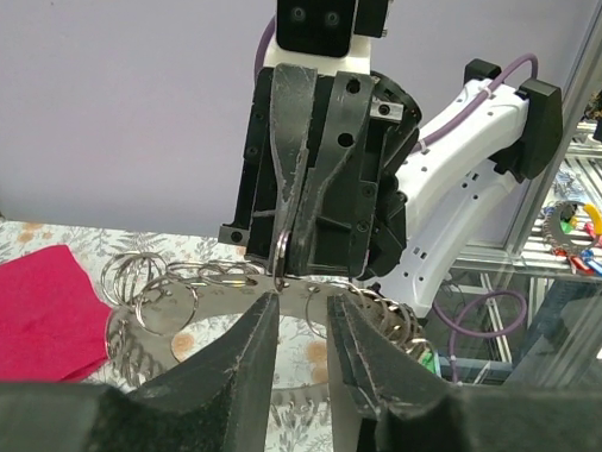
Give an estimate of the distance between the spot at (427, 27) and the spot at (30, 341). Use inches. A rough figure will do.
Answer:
Around 28 in
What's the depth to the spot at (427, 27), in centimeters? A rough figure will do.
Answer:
Around 66 cm
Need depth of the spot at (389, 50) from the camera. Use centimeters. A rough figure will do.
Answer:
Around 68 cm
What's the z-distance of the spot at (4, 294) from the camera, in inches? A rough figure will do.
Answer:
Around 28 in
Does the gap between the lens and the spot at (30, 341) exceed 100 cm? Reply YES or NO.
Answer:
NO
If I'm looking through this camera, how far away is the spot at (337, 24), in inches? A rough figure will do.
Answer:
Around 10 in
